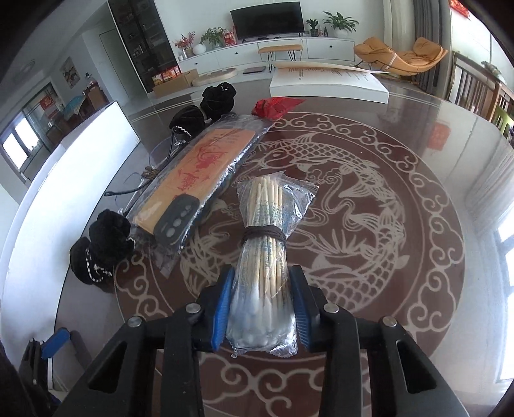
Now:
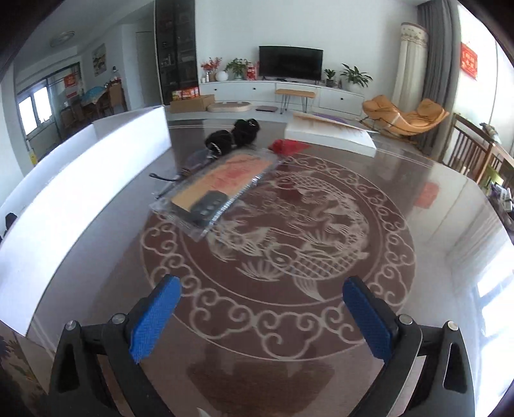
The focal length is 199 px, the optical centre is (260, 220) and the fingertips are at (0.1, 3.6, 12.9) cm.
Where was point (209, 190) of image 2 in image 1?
[175, 194]
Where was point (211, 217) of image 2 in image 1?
[179, 238]
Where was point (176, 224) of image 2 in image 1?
[144, 252]
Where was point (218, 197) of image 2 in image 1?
[186, 204]
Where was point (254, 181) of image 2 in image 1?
[232, 167]
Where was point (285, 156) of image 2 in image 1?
[274, 120]
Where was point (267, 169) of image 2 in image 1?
[249, 145]
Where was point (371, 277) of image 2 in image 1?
[413, 295]
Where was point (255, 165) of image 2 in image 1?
[233, 142]
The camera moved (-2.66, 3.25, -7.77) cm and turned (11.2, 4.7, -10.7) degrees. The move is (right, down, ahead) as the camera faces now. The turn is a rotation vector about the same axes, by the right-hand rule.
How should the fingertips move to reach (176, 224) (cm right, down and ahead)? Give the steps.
Same point in image 1: (144, 252)
Lens distortion: too large to triangulate
Depth ≈ 22.4 cm
Right of the camera ≈ -10.1 cm
Down from the camera ≈ 0.5 cm
From the fingertips = (right, down, depth) - fingertips = (-10.1, 0.5, 22.4) - (0.1, 3.6, 12.9) = (-10.2, -3.1, 9.5) cm
Would the fingertips close on that exact spot? no
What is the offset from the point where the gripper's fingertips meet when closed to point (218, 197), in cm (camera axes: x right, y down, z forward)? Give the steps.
Same point in image 1: (186, 204)
Lens distortion: small
With the camera's turn undone = (186, 204) rotated by (-11.2, -4.7, 10.7) degrees = (168, 227)
Parallax in x = 168 - 218 = -50 px
Pixels from centre = 168 - 260 = -92 px
Depth = (focal length * move right - pixels from centre * move ahead) / parallax = (199 * (-2.66) - (-92) * (-7.77)) / (-50) = (-529.34 - 714.84) / (-50) = -1244.18 / (-50) = 24.9 cm
Right of the camera = (x - centre x) * depth / focal length = (218 - 260) * 24.9 / 199 = -5.3 cm
Down from the camera = (y - centre y) * depth / focal length = (197 - 220) * 24.9 / 199 = -2.9 cm
From the fingertips = (right, down, depth) - fingertips = (-5.3, -2.9, 24.9) - (0.1, 3.6, 12.9) = (-5.4, -6.5, 12.0) cm
Would the fingertips close on that exact spot? no
